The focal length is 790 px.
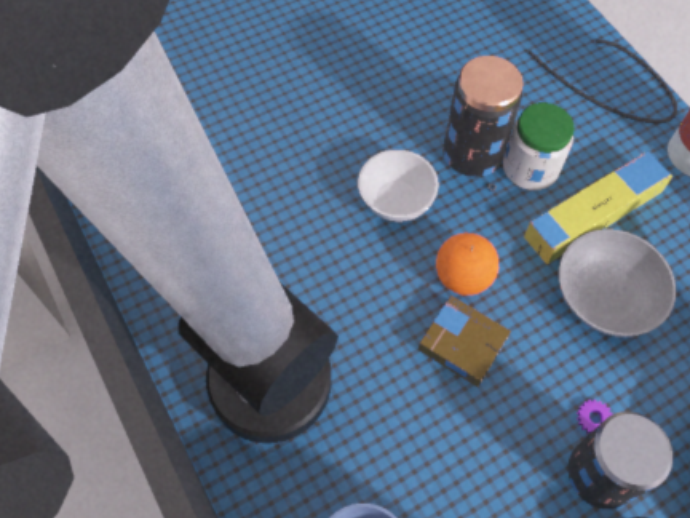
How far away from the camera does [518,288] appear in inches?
36.58

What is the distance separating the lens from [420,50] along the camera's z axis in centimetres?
109.4

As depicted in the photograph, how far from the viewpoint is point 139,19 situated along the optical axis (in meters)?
0.279

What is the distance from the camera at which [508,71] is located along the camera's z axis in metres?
0.887

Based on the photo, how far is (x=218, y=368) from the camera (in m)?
0.725

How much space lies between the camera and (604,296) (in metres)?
0.920

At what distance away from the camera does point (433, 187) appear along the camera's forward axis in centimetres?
95.7

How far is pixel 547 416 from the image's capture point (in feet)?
2.823

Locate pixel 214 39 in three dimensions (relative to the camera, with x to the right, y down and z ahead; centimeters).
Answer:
(-18.2, -30.7, 110.1)

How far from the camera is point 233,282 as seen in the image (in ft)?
1.734
